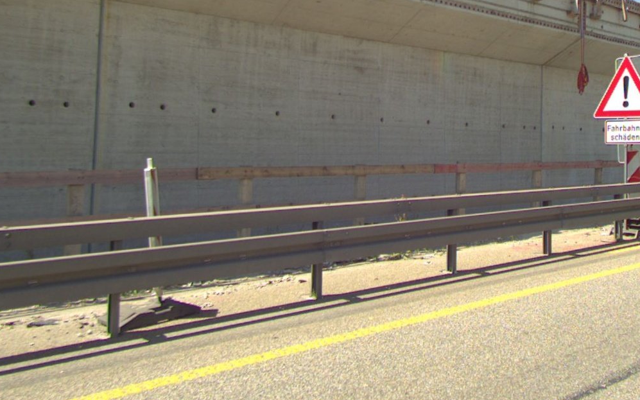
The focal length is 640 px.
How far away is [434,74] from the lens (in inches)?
482

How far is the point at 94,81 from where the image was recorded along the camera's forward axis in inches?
338

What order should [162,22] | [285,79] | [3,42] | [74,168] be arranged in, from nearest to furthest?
[74,168] → [3,42] → [162,22] → [285,79]

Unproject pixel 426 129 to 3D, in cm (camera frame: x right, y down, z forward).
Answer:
(208, -132, 1218)

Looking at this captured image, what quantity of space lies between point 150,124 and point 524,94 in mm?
8618

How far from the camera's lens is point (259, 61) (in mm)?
10012

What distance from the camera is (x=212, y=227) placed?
5768 millimetres

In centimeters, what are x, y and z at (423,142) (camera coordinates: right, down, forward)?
(201, -106, 1215)

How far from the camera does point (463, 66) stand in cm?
1273

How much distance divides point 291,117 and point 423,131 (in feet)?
9.82

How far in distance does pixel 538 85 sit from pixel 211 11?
8238 millimetres

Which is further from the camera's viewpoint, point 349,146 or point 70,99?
point 349,146

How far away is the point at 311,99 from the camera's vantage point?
418 inches

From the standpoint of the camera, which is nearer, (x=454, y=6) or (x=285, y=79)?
(x=285, y=79)

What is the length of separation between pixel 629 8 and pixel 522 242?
7.86 metres

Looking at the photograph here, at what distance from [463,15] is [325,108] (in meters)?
3.18

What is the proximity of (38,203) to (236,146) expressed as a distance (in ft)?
9.31

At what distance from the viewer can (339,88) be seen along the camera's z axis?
1095cm

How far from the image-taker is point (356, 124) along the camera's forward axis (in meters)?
11.2

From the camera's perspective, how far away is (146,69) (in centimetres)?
899

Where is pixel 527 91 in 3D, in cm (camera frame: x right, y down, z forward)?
(474, -237, 1400)

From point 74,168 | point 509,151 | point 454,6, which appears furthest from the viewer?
point 509,151

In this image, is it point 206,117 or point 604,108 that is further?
point 604,108
